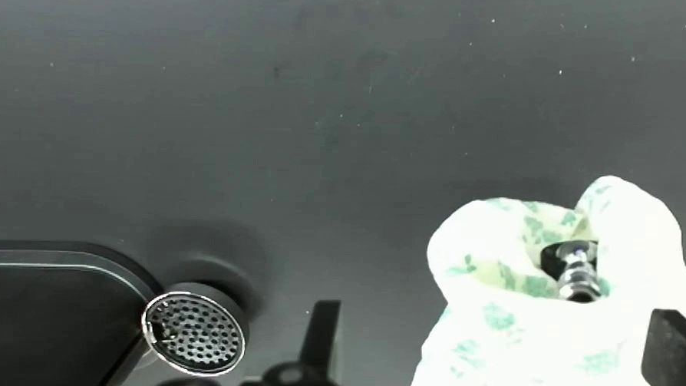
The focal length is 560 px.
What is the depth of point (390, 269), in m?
0.474
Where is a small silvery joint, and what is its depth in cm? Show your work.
Pixel: (578, 275)
Opposite edges: (546, 273), (596, 270)
Size in pixels = √((596 - 546)² + (273 - 270)²) = 50 px
Physical size ≈ 2.1 cm
Distance = focal length · physical size / size in pixels = 560 · 2.1 / 50 = 23.5 cm
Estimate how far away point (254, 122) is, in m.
0.418
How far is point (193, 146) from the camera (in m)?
0.434
